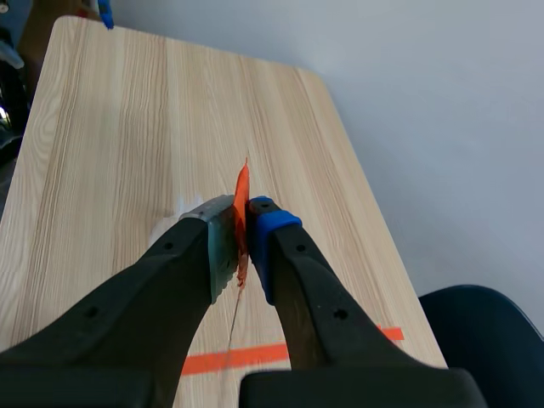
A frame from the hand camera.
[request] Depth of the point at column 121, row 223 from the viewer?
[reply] 45.1 centimeters
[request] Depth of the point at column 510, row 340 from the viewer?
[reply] 52.6 centimeters
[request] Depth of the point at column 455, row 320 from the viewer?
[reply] 57.8 centimeters
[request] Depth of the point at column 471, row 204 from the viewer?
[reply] 95.2 centimeters
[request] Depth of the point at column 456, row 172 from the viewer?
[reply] 90.5 centimeters
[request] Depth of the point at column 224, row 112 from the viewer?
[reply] 65.5 centimeters
